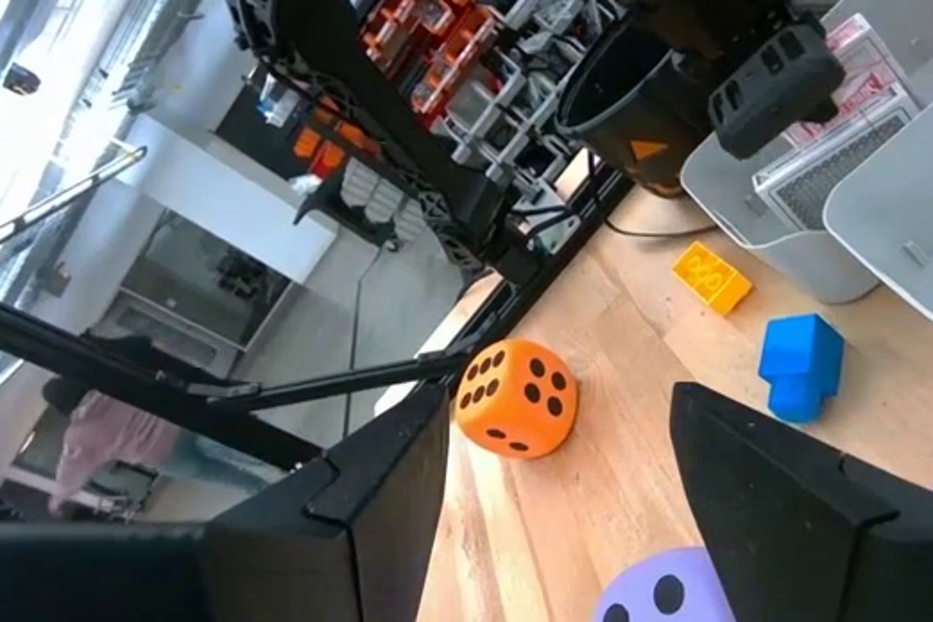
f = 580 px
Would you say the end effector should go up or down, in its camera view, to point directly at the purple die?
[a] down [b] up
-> [a]
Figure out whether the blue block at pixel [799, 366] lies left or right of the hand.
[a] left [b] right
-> [b]
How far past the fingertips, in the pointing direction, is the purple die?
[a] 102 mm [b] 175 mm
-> [a]
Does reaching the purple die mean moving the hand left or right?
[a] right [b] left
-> [a]
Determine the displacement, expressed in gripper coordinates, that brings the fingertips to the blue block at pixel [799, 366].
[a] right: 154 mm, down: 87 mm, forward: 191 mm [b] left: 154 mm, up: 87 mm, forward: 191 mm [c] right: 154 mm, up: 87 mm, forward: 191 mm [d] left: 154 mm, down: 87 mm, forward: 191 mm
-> [a]
